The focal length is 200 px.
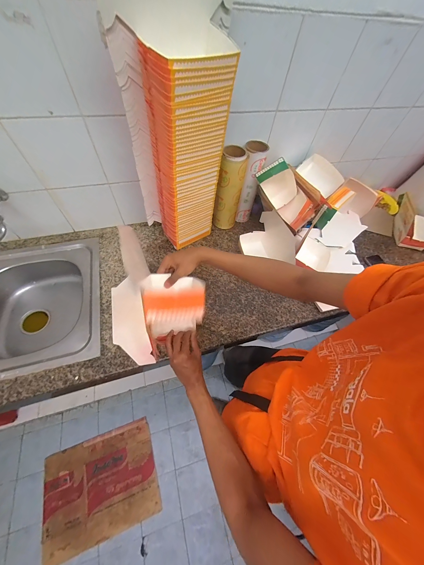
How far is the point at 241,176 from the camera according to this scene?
74.6cm

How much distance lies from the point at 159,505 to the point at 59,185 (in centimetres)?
158.4

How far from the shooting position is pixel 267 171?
0.747 metres

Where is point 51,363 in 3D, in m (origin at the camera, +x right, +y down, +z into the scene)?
(-0.484, 0.246, 0.612)

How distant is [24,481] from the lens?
1.099 metres

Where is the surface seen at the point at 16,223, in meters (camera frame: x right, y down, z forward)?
(-0.739, -0.225, 0.768)

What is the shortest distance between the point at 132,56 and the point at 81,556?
1929 millimetres

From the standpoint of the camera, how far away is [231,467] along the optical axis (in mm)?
370

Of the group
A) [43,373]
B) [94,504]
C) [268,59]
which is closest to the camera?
[43,373]

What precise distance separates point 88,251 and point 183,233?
0.400 meters

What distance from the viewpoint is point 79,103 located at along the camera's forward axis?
53.9 centimetres

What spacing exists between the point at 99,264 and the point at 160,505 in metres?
1.295

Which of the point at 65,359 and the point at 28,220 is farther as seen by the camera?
the point at 28,220

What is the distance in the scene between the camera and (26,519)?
1.026 m

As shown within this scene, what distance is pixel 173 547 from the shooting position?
1.006 metres

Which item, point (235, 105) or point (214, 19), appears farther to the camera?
point (235, 105)

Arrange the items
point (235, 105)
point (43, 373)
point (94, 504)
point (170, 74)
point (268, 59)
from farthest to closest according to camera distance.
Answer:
point (94, 504) > point (235, 105) > point (268, 59) > point (43, 373) > point (170, 74)

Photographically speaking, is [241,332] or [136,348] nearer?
[136,348]

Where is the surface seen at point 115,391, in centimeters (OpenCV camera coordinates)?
(-61.8, 70.1, 129.7)

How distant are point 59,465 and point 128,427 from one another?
1.263 feet

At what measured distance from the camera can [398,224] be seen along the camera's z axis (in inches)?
39.19

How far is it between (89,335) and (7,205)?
0.546 metres

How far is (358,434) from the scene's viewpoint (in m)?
0.228
